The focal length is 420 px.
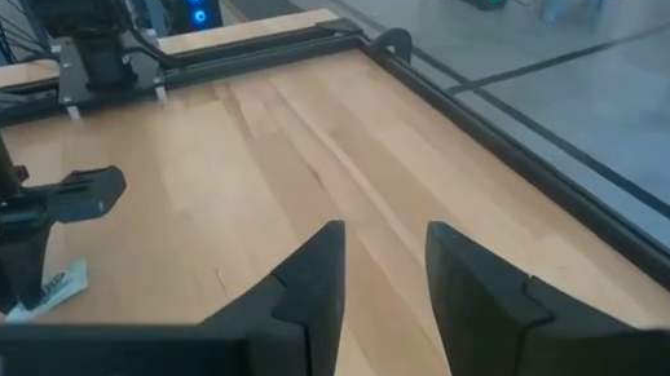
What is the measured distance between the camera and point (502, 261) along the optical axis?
0.259ft

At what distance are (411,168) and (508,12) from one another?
3.284 metres

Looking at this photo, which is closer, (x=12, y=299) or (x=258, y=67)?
(x=12, y=299)

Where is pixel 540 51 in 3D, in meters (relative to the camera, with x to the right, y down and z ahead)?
(1.338, -0.894, 2.652)

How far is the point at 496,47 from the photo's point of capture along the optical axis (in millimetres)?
2700

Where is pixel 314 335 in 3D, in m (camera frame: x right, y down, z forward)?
(-0.003, 0.021, 0.062)

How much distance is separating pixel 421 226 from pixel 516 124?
6.184 feet

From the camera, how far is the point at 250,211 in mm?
409

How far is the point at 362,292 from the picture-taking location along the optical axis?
33.8cm

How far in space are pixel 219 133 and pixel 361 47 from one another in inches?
11.60

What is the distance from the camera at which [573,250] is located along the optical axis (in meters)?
0.365

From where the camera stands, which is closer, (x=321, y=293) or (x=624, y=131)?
(x=321, y=293)

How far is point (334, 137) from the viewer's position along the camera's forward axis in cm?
49.7

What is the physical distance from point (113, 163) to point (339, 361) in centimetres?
33.6

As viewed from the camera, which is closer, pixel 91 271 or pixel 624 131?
pixel 91 271

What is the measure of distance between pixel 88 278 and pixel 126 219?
69mm

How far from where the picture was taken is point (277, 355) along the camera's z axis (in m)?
0.042

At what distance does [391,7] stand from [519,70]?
128.2cm

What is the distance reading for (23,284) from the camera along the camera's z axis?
1.039 feet

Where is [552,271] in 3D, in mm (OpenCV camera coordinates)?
(184, 71, 348)

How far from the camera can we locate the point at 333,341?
8.1 centimetres

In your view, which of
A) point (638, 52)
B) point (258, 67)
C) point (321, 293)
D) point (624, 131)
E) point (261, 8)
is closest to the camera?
point (321, 293)

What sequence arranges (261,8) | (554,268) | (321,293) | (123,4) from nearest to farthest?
(321,293), (554,268), (123,4), (261,8)
